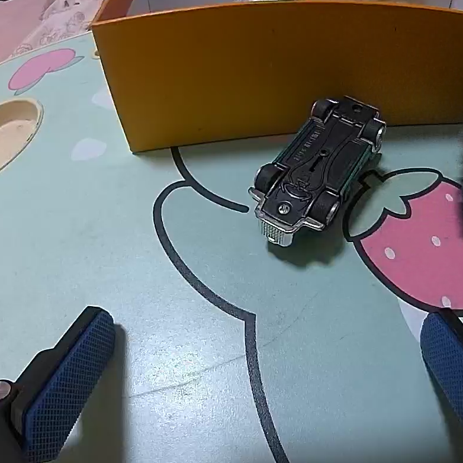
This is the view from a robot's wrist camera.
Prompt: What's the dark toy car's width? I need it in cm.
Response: 2.7

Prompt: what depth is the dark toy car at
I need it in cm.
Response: 11.8

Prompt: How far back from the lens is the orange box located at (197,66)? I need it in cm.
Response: 12.9

